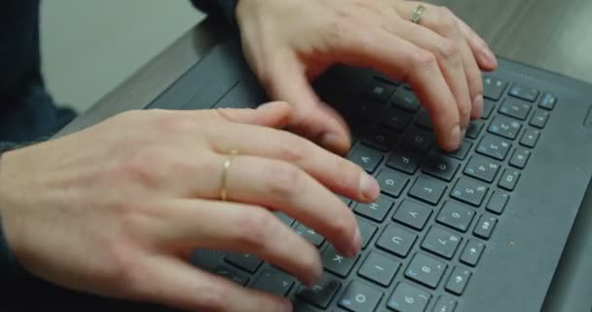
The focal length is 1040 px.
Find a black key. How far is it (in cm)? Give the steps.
Position in the image: (320, 292)
Endpoints: (303, 299), (340, 283)
Apparent span = sqrt((340 - 303)**2 + (299 - 283)**2) = 40 px
Actual span ~ 1.5 cm
Distance = focal length * actual span / apparent span = 1040 * 1.5 / 40 = 39.0 cm
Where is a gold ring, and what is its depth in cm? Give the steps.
Position in the image: (225, 174)
Endpoints: (221, 199), (233, 149)
Apparent span = sqrt((233 - 221)**2 + (199 - 149)**2) = 51 px
Actual span ~ 1.9 cm
Distance = focal length * actual span / apparent span = 1040 * 1.9 / 51 = 38.7 cm
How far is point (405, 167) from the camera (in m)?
0.450
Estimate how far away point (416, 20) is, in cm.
49.8
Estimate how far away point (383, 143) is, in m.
0.461
